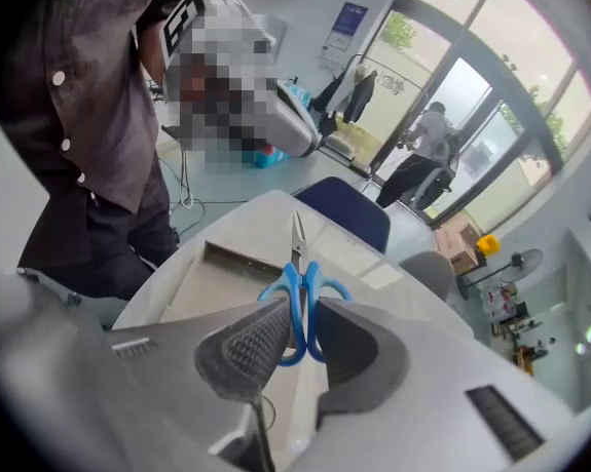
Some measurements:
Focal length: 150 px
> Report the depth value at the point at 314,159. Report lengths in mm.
2082 mm
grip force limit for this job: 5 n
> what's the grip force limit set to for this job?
the grip force limit is set to 5 n.
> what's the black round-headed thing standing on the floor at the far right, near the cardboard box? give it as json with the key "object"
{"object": "fan"}
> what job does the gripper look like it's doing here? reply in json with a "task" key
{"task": "holding a pair of scissors over a table, either picking them up or putting them down"}
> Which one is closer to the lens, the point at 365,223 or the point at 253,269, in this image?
The point at 253,269
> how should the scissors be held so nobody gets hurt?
by the handles, blades kept closed
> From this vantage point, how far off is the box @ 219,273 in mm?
297 mm
